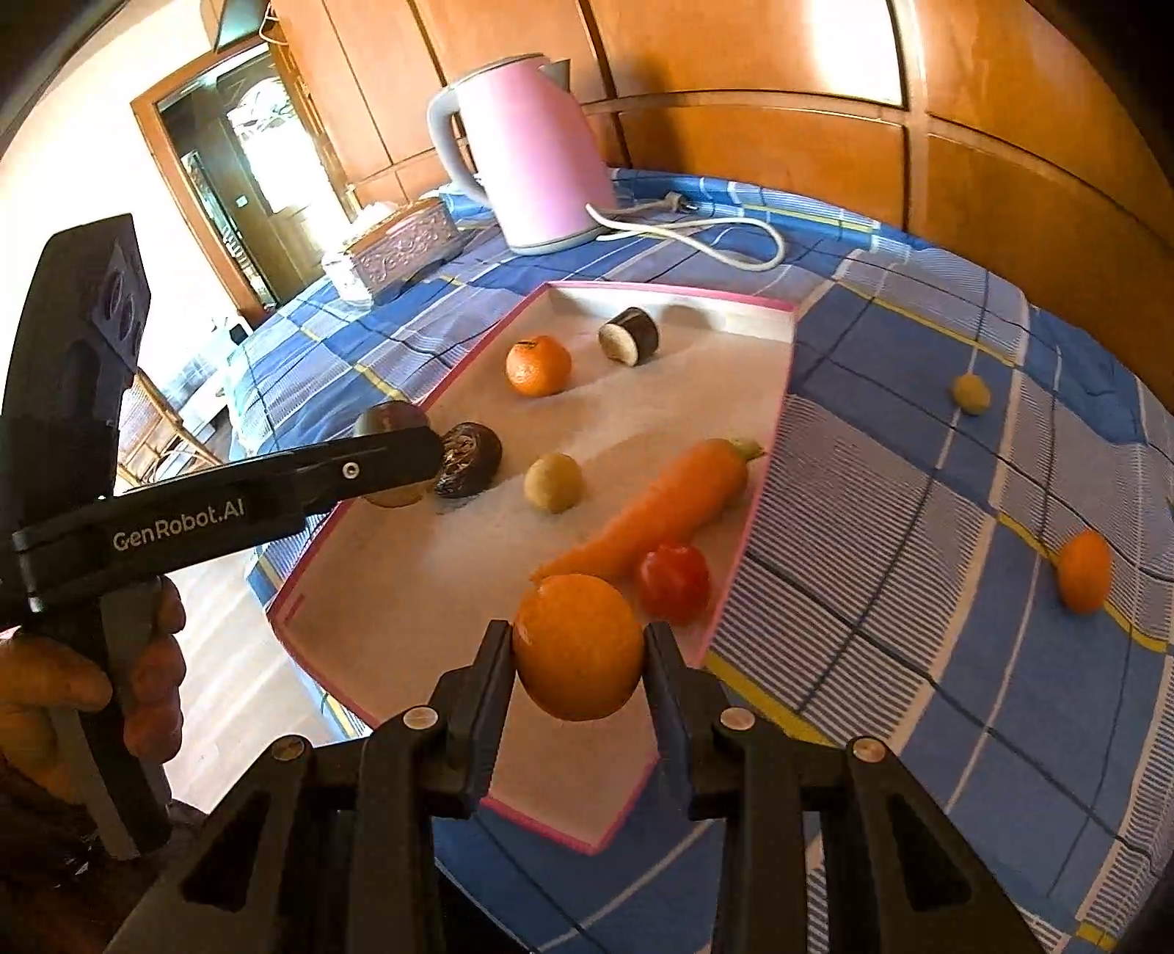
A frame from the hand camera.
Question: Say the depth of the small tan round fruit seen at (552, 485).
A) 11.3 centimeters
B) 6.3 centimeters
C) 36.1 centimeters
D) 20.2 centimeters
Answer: D)

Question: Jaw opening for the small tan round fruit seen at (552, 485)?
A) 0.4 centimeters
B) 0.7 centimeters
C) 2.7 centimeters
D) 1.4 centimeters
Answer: C)

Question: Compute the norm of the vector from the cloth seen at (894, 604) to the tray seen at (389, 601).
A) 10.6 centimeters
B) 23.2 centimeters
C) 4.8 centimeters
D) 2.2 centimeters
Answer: B)

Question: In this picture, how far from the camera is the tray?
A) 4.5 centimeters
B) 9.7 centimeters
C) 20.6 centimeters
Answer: C)

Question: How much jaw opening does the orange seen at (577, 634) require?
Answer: 3.2 centimeters

